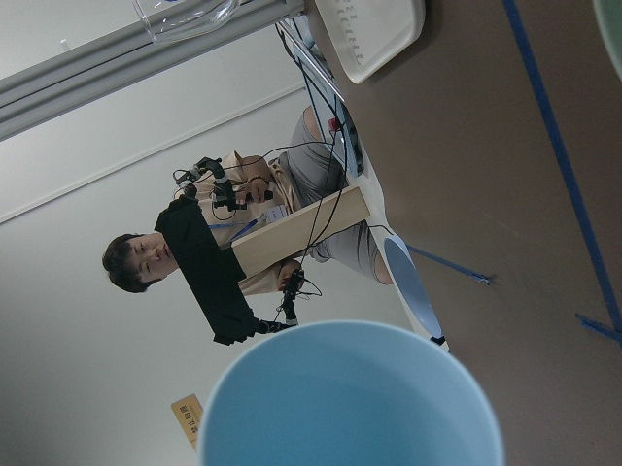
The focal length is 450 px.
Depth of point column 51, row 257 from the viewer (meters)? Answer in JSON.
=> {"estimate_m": 2.411}
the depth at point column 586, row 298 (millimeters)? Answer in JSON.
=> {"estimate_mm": 313}
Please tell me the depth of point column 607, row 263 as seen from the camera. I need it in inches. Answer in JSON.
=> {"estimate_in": 10.9}
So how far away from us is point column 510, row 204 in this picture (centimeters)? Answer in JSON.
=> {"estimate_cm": 35.1}
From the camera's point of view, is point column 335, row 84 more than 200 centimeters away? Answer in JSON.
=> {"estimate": false}
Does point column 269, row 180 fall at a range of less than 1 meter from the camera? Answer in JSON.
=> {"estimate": false}
